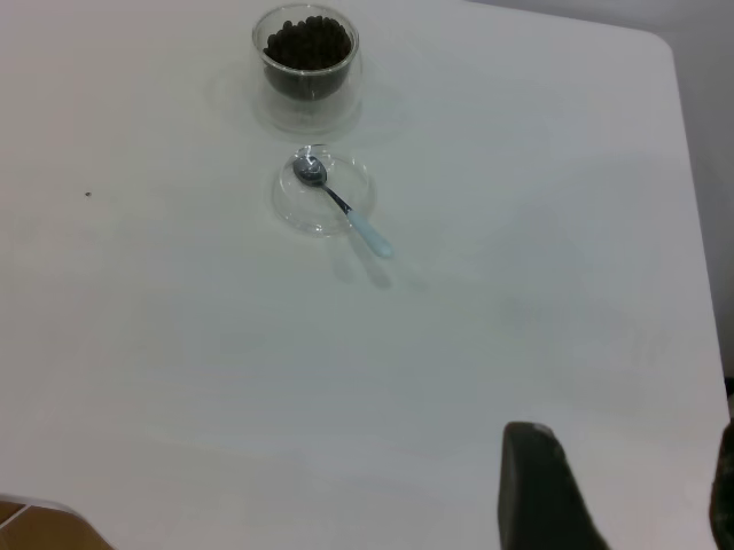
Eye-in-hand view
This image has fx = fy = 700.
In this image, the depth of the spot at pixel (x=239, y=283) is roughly 0.525 m.
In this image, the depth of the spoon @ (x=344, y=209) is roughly 0.567 m.
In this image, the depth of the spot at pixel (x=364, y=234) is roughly 0.555 m.
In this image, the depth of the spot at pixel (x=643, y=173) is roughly 0.619 m.
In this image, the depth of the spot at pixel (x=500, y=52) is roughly 0.686 m.
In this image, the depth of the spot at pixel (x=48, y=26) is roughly 0.647 m.
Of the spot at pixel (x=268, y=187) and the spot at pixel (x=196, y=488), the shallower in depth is the spot at pixel (x=196, y=488).
